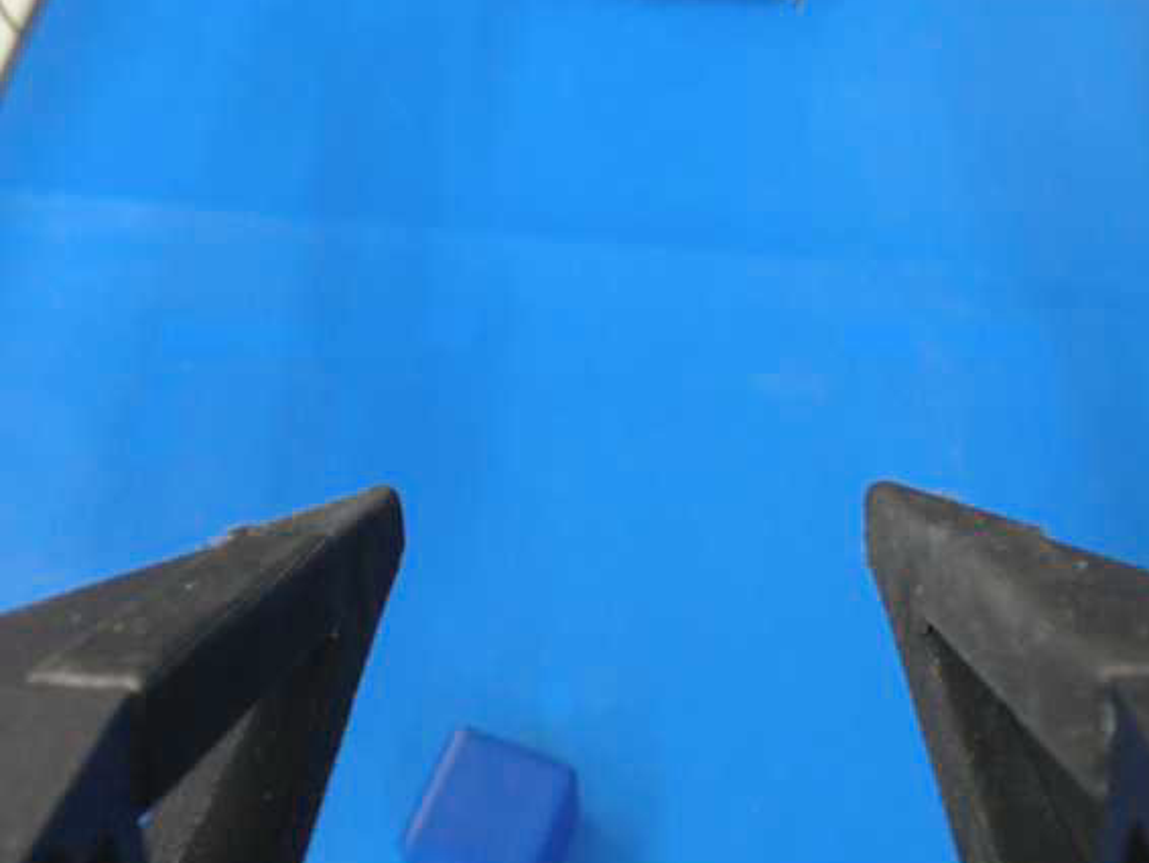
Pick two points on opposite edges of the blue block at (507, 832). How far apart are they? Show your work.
Physical size ≈ 4.6 cm
Opposite edges: (423, 799), (563, 855)
Apparent size = √((563 - 423)² + (855 - 799)²) = 151 px
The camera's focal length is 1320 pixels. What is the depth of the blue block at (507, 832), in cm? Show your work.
Depth = focal length · physical size / apparent size = 1320 · 4.6 / 151 = 40.2 cm
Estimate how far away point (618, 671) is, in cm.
44.3
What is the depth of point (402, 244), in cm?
54.5
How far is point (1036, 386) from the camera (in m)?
0.518
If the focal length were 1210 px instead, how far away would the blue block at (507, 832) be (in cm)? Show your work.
Depth = focal length · physical size / apparent size = 1210 · 4.6 / 151 = 36.9 cm
